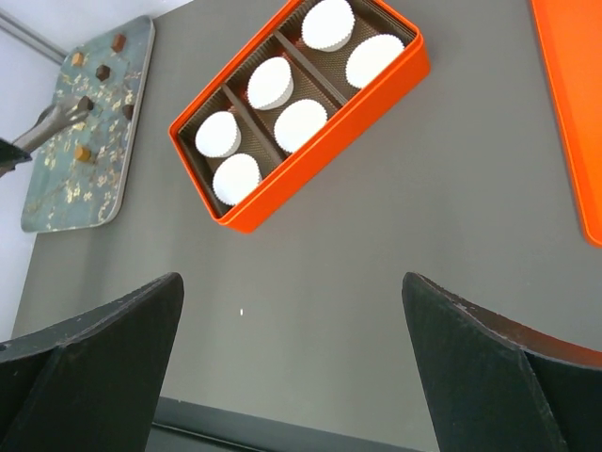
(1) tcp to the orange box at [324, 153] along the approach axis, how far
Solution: 28cm
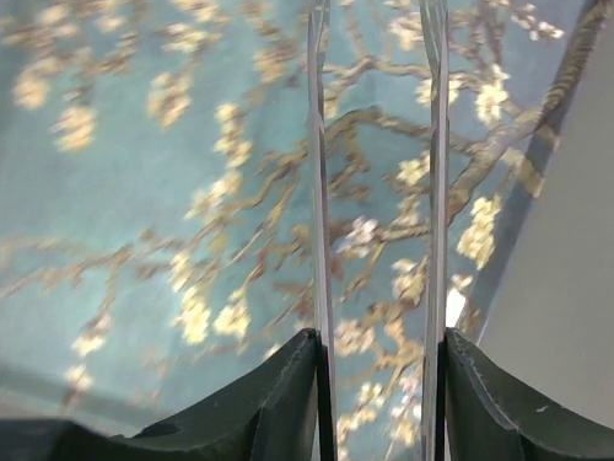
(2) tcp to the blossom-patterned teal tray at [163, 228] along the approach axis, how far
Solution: 12cm
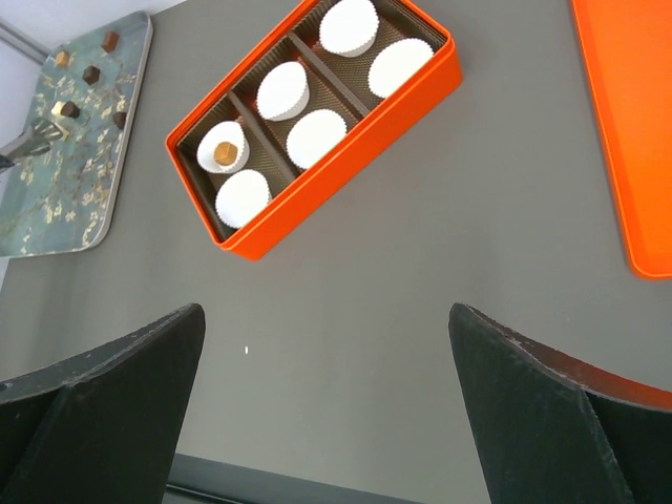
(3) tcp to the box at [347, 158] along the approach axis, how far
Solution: 27cm
